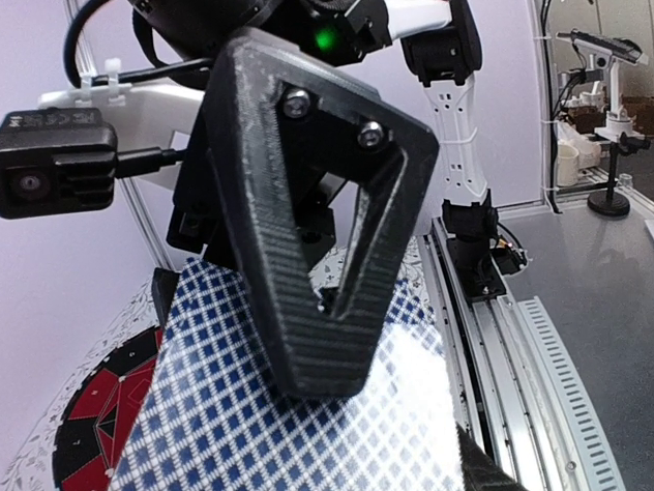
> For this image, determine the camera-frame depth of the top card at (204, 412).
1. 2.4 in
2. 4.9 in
1
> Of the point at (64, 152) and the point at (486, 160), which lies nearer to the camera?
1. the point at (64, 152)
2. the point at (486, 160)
1
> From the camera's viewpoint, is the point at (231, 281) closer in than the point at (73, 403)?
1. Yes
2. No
1
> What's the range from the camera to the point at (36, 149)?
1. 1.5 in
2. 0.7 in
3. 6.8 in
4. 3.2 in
4
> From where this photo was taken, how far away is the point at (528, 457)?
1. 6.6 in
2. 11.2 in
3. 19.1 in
2
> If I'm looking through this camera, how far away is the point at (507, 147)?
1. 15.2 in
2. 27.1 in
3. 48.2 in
2
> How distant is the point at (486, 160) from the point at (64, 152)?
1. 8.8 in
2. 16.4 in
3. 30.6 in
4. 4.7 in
3
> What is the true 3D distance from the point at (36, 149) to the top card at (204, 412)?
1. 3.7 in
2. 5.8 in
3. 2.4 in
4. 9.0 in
1
